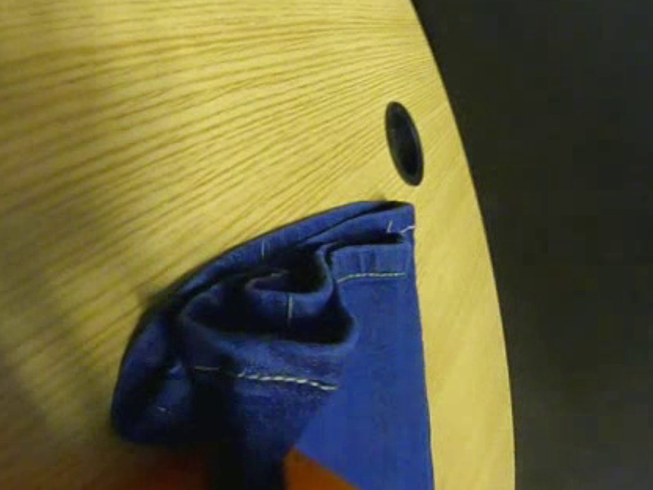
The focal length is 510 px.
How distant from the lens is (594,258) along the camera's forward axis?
0.414 m

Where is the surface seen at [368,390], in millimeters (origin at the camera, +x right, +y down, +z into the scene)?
(19, 70, 206)

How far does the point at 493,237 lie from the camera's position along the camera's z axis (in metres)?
0.470

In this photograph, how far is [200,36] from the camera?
166mm

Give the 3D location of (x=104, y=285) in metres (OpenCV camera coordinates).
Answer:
(-0.057, 0.012, 0.121)

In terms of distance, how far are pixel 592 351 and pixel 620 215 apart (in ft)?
0.570

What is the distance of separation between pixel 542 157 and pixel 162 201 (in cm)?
35.2

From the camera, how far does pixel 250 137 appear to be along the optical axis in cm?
18.3

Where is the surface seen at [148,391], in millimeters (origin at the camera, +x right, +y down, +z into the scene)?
(-47, 45, 124)

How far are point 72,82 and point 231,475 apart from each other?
13.3 centimetres

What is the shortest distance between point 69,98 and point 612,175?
395 millimetres

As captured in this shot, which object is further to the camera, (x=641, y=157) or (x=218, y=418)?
(x=641, y=157)

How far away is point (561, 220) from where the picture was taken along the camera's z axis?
16.38 inches

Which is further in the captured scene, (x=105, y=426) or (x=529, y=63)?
(x=529, y=63)

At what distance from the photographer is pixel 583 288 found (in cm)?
43.6

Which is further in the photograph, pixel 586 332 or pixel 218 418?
pixel 586 332

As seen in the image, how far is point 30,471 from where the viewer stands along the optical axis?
92mm

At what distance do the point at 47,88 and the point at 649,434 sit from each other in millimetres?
646

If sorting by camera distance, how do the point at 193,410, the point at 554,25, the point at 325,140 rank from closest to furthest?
the point at 193,410
the point at 325,140
the point at 554,25

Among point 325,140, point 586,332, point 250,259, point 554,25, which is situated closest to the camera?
point 250,259

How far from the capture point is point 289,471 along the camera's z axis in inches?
5.05

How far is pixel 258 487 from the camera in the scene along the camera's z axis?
0.127m

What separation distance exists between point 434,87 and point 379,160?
0.170 m
